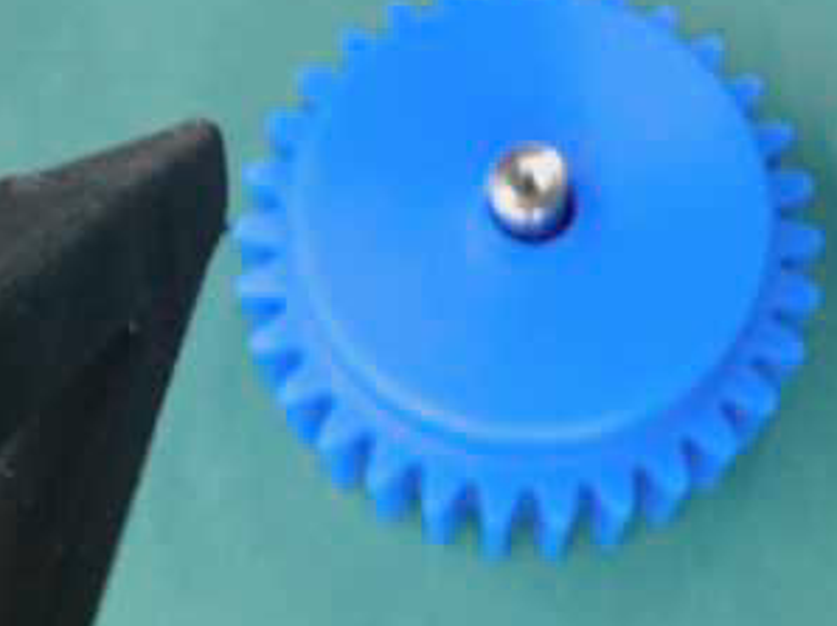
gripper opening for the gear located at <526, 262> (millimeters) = 91
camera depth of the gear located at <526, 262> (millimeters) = 270
